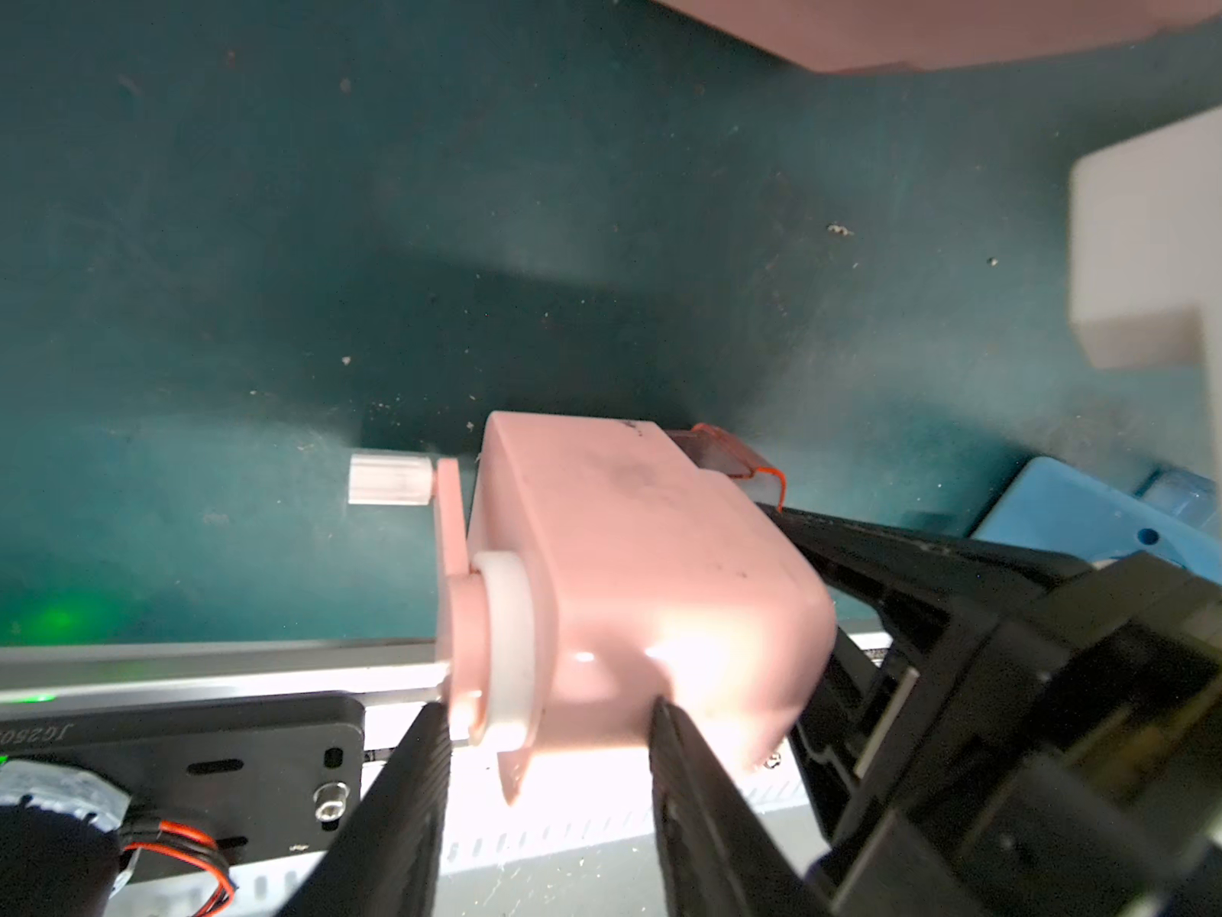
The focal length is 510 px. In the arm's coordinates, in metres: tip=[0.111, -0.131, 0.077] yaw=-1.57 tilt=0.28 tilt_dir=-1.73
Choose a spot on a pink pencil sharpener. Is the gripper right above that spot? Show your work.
Pink pencil sharpener: at (636, 587)
Where the gripper would land: (554, 739)
Offset right in the picture ≈ 0.016 m
Offset up in the picture ≈ 0.029 m
Picture right, in the arm's axes = (cos(yaw), sin(yaw)) = (cos(-1.57), sin(-1.57)) = (0.001, -1.000)
Picture up, in the arm's axes = (-sin(yaw), cos(yaw)) = (1.000, 0.001)
Move = offset right · picture right + offset up · picture up = 0.016 · (0.001, -1.000) + 0.029 · (1.000, 0.001) = (0.029, -0.016) m
Goal = tip + move = (0.111, -0.131) + (0.029, -0.016) = (0.140, -0.147) m
Length of the move = √(0.029² + (-0.016)²) = 0.033 m
Lined up (within 0.02 m)? 0.033 ≥ 0.02, so no
